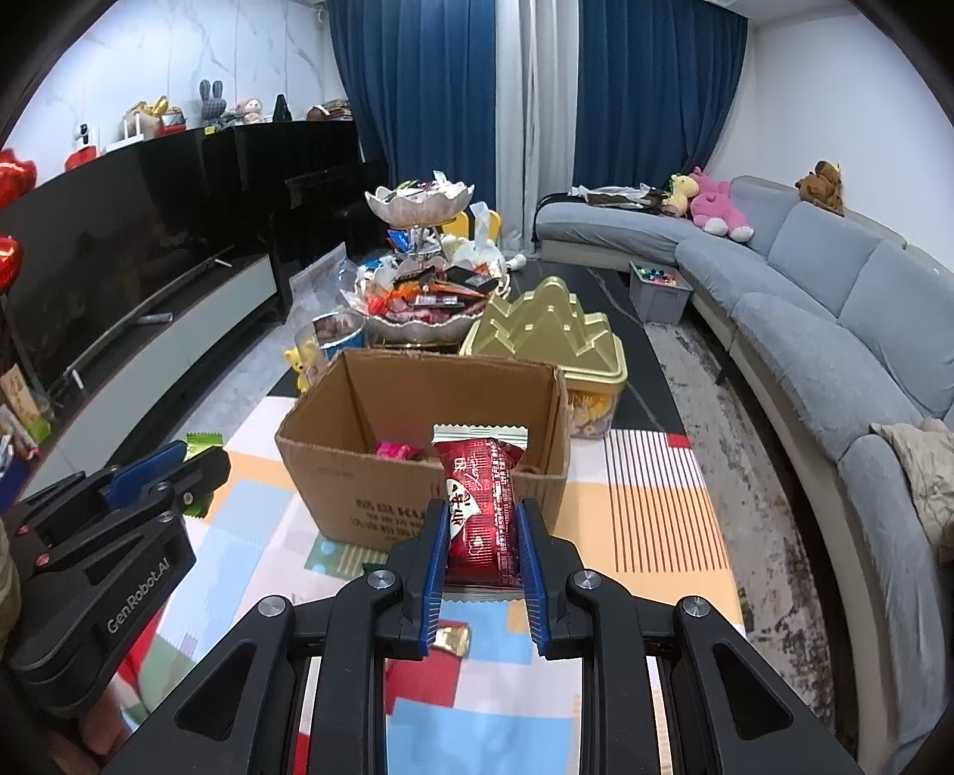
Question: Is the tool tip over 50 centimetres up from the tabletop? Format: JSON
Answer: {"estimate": false}

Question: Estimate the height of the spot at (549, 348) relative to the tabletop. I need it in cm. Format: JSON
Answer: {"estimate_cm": 12.5}

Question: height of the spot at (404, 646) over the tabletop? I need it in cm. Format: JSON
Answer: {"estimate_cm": 27.2}

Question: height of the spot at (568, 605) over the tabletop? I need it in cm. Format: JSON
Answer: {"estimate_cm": 27.0}

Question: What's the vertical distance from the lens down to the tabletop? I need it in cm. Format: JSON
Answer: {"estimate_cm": 34.7}

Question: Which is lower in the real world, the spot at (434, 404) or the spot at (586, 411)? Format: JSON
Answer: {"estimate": "spot at (586, 411)"}

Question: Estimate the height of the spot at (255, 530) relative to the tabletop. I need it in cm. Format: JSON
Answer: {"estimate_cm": 0.0}

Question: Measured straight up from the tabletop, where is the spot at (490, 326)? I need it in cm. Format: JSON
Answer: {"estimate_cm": 13.7}

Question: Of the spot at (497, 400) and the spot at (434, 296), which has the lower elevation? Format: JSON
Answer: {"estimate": "spot at (497, 400)"}

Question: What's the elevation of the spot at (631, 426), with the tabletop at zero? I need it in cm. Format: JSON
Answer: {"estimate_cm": 0.0}

